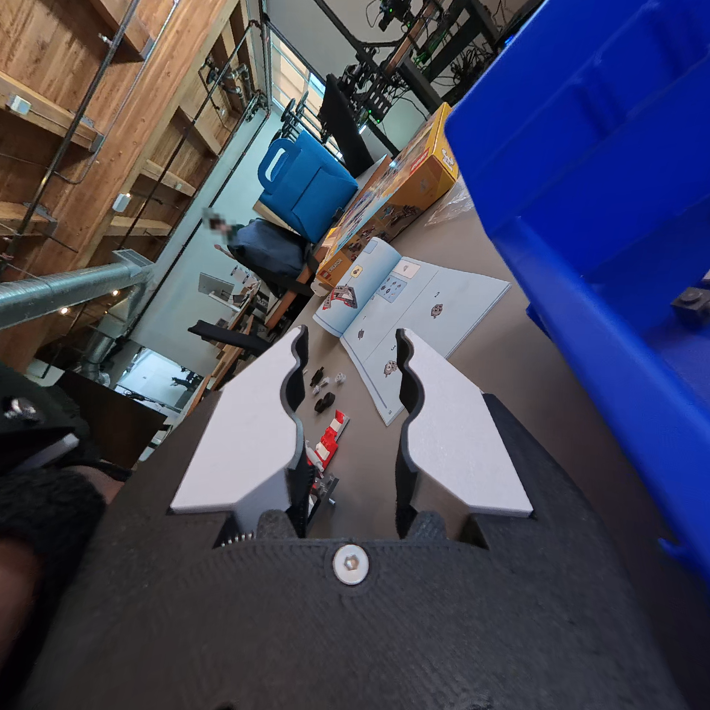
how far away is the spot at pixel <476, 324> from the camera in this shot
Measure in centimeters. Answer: ~20.3 centimeters
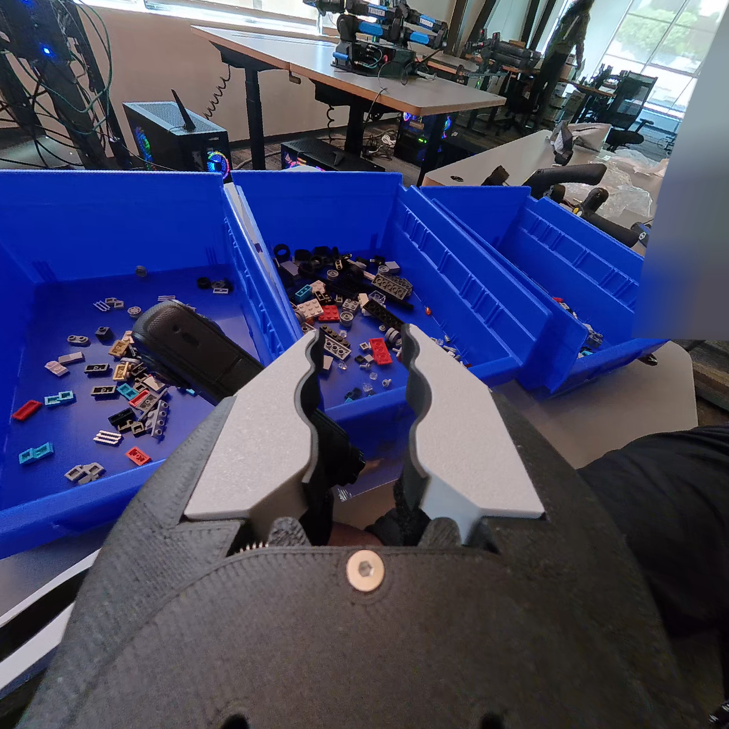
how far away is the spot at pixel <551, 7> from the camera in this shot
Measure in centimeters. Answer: ~466.4 centimeters
